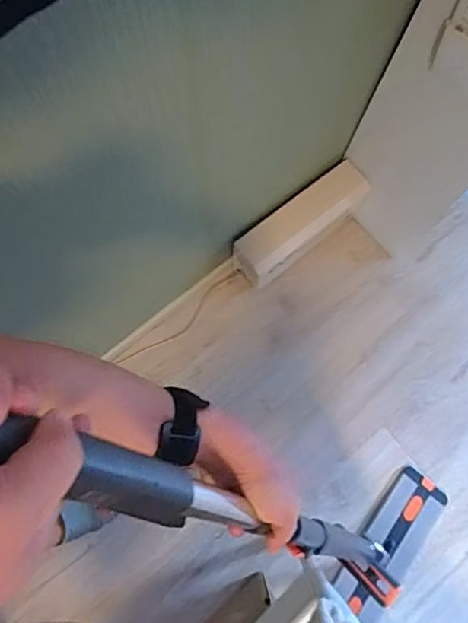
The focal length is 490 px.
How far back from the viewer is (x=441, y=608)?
1.287 meters

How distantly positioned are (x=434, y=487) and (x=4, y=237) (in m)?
1.192

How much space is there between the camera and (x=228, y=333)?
1.357 m

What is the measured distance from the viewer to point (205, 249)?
1.106 m

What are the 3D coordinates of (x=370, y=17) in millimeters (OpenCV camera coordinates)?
(223, -479, 724)

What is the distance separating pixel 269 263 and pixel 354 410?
0.458 m

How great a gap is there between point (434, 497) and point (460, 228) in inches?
29.32

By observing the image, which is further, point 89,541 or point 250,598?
point 89,541

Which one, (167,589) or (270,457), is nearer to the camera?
(270,457)

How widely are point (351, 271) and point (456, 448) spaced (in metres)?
0.525

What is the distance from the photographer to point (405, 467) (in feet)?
4.355

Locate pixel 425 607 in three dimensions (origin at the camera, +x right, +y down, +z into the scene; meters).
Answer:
(0.451, 0.676, 1.290)

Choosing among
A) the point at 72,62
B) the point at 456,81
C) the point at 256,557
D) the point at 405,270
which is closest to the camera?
the point at 72,62

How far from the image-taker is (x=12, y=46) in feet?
1.113

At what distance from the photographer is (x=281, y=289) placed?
54.80 inches

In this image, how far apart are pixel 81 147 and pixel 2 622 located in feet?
3.915

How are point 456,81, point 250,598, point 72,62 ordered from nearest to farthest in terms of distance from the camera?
1. point 72,62
2. point 456,81
3. point 250,598

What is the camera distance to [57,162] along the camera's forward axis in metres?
0.507

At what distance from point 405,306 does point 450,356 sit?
17.6 cm

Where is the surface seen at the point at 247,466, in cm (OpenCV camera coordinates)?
(1.2, 12.8, 45.2)

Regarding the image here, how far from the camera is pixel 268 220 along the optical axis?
120.1cm

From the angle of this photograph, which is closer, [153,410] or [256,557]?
[153,410]

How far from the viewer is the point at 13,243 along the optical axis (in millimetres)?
578
